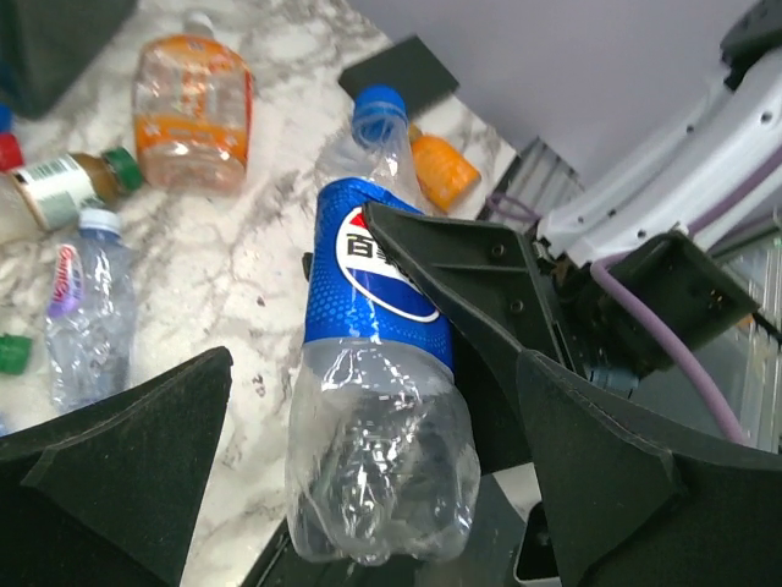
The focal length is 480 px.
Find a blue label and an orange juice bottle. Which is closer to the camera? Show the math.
Blue label: at (362, 299), depth ~ 17.1 cm
Orange juice bottle: at (193, 84), depth ~ 46.2 cm
Comparison: 17.1 < 46.2
Answer: blue label
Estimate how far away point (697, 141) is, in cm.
31.4
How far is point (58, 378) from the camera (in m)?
0.386
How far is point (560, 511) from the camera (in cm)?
11.0
